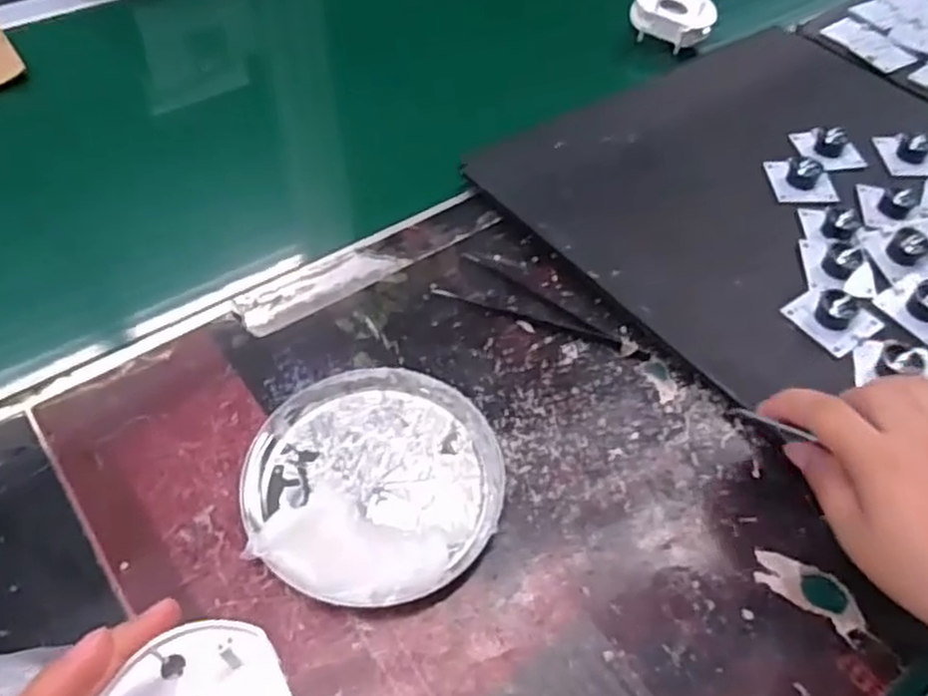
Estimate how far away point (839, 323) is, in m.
0.429
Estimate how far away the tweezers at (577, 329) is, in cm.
45.0
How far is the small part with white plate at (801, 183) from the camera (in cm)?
52.2
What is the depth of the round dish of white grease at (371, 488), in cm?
37.3
